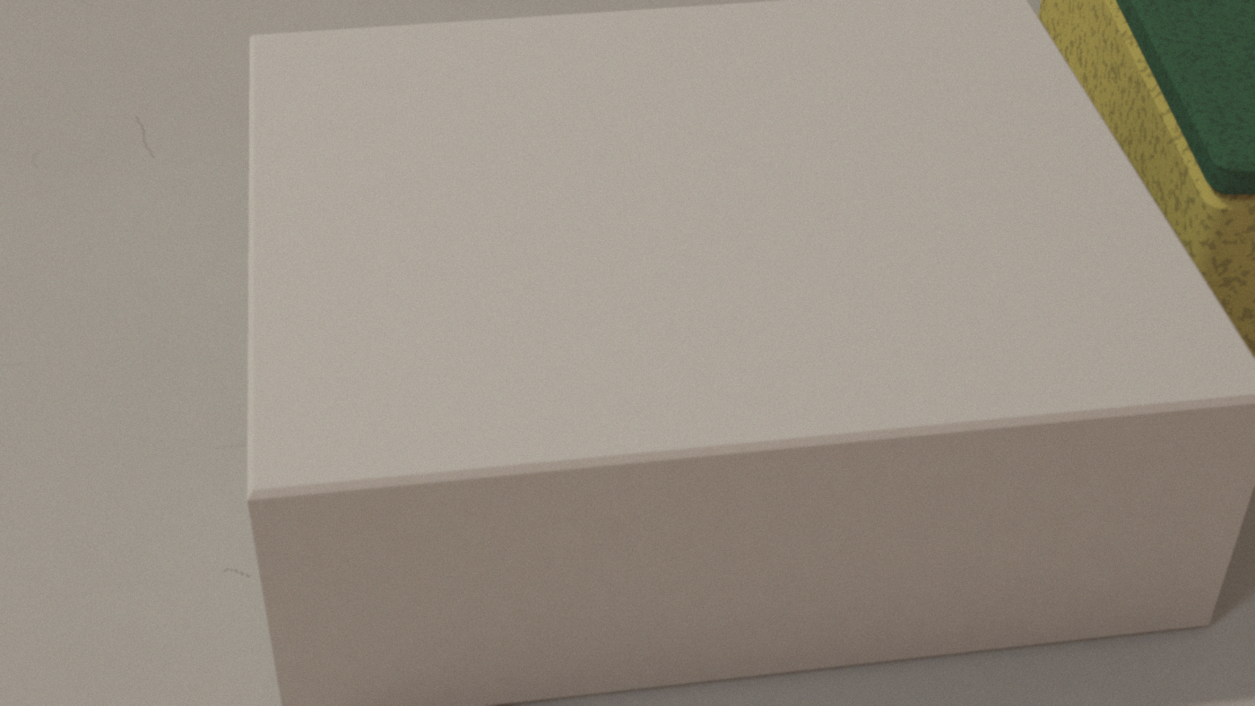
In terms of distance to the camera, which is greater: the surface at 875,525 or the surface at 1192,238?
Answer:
the surface at 1192,238
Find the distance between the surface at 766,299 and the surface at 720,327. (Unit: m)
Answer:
0.009 m
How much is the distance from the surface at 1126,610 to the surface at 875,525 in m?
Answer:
0.043 m
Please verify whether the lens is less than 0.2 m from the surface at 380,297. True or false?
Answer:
false
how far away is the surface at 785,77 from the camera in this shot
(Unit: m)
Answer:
0.280 m
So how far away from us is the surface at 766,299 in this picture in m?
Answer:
0.239 m
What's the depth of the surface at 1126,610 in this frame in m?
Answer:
0.248 m
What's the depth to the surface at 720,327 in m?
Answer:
0.234 m
